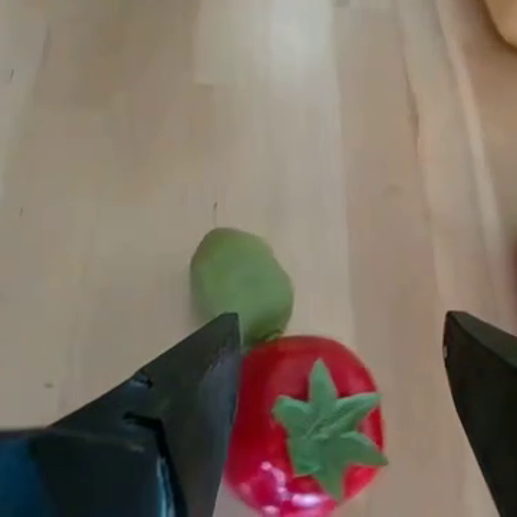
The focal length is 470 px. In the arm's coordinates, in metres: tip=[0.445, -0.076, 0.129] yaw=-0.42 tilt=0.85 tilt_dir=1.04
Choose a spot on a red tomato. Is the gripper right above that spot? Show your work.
Red tomato: at (303, 418)
Spot straight below the gripper: (306, 394)
Offset right in the image ≈ -0.001 m
Offset up in the image ≈ -0.008 m
Image right, in the arm's axes = (cos(yaw), sin(yaw)) = (cos(-0.42), sin(-0.42)) = (0.913, -0.408)
Image up, in the arm's axes = (-sin(yaw), cos(yaw)) = (0.408, 0.913)
Move = offset right · image right + offset up · image up = -0.001 · (0.913, -0.408) + (-0.008) · (0.408, 0.913) = (-0.004, -0.007) m
New position = tip + move = (0.445, -0.076) + (-0.004, -0.007) = (0.441, -0.083) m
Length of the move = √((-0.004)² + (-0.007)²) = 0.008 m
Lined up (within 0.02 m)? 0.008 < 0.02, so yes
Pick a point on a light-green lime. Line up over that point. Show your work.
Light-green lime: at (243, 282)
Spot straight below the gripper: (306, 394)
Offset right in the image ≈ -0.024 m
Offset up in the image ≈ 0.053 m
Image right, in the arm's axes = (cos(yaw), sin(yaw)) = (cos(-0.42), sin(-0.42)) = (0.913, -0.408)
Image up, in the arm's axes = (-sin(yaw), cos(yaw)) = (0.408, 0.913)
Move = offset right · image right + offset up · image up = -0.024 · (0.913, -0.408) + 0.053 · (0.408, 0.913) = (0.000, 0.058) m
New position = tip + move = (0.445, -0.076) + (0.000, 0.058) = (0.445, -0.018) m
Length of the move = √(0.000² + 0.058²) = 0.058 m
Lined up before the move (within 0.02 m)? 0.058 ≥ 0.02, so no
